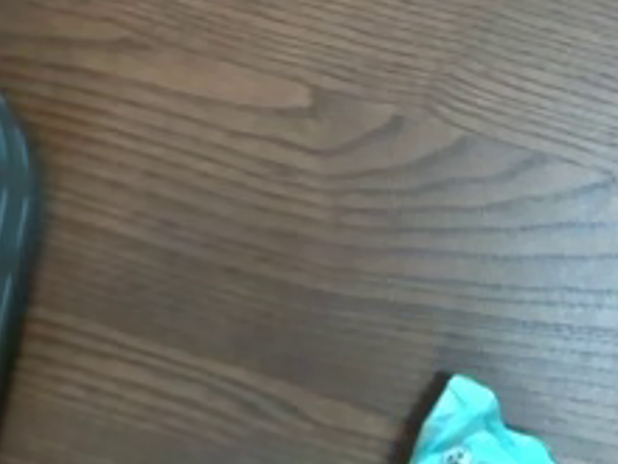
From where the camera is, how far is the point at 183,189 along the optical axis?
40.0 cm

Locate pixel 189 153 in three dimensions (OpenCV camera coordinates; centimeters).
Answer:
(-5.0, -3.3, 40.0)

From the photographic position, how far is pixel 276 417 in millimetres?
390

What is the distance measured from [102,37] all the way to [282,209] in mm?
108

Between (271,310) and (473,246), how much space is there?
0.296 ft

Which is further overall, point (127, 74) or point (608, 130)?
point (127, 74)

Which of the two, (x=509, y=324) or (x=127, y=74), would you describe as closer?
(x=509, y=324)

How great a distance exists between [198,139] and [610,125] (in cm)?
17.5

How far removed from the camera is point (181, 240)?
0.40m

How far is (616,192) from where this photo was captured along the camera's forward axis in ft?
1.23

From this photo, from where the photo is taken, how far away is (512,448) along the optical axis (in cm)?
35.0

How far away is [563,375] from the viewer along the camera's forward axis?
37.4cm

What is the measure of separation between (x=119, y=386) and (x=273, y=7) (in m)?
0.18

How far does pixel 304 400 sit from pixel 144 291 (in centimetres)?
8.4

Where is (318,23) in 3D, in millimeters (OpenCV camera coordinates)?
(5, -88, 396)

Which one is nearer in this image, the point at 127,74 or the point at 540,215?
the point at 540,215

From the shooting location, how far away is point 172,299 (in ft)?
1.31

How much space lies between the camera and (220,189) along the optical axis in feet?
1.30

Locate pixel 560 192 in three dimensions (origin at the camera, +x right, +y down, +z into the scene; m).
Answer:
(0.106, -0.016, 0.378)

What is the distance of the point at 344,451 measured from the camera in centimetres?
38.5

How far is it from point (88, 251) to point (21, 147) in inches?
2.24
